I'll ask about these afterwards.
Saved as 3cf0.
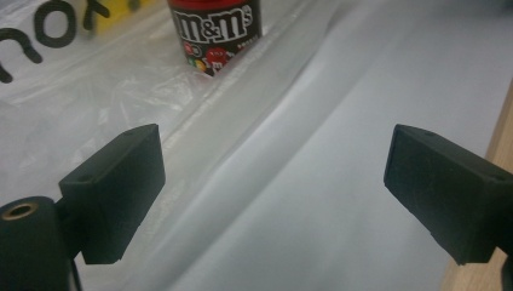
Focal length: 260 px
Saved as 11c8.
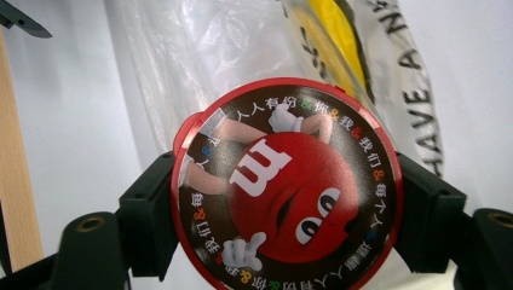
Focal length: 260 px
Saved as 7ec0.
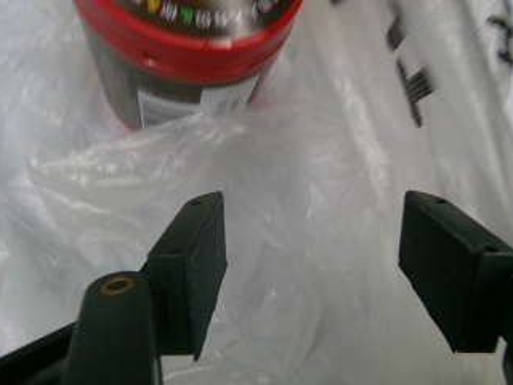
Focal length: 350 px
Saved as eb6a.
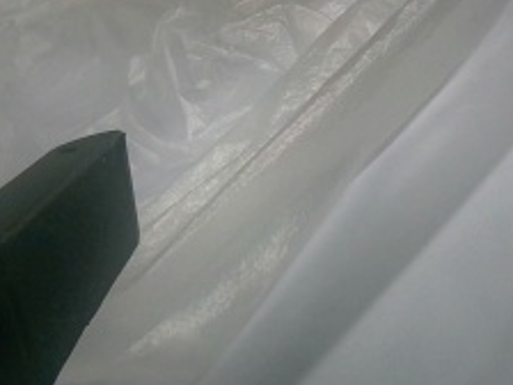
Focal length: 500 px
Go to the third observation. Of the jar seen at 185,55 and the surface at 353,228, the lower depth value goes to the jar seen at 185,55.
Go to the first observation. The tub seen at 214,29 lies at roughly 17.0 cm from the camera.
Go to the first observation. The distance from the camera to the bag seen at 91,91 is 21.4 cm.
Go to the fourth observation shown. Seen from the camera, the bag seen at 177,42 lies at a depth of 21.1 cm.
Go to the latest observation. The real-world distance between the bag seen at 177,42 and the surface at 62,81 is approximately 4.7 cm.
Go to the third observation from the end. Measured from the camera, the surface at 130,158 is 22.3 cm away.
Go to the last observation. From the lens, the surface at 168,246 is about 14.4 cm away.
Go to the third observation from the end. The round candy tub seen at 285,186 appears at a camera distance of 7.6 cm.
